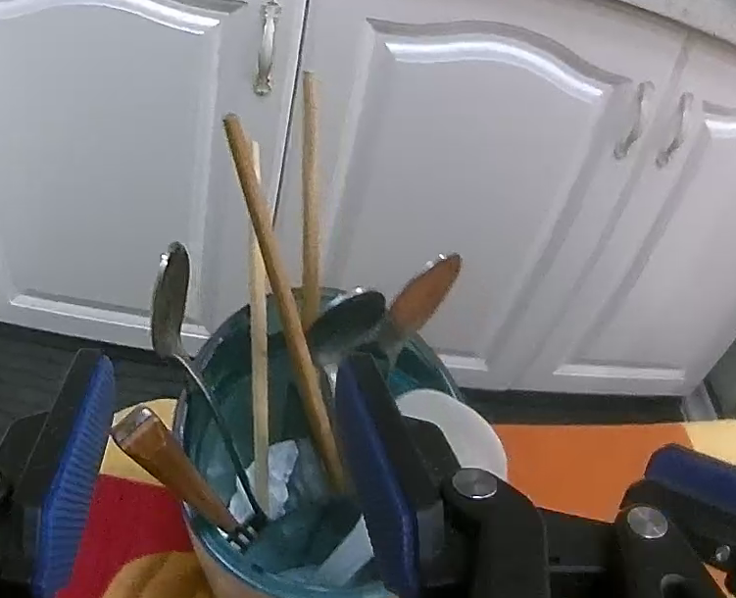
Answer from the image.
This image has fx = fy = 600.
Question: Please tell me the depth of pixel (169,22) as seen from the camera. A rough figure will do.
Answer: 0.55 metres

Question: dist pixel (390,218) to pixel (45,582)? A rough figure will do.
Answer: 0.71 metres

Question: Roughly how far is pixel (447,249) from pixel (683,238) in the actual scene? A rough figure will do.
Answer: 0.37 metres

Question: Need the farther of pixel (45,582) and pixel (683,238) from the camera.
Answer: pixel (683,238)

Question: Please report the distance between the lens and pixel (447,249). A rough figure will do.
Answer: 0.80 metres

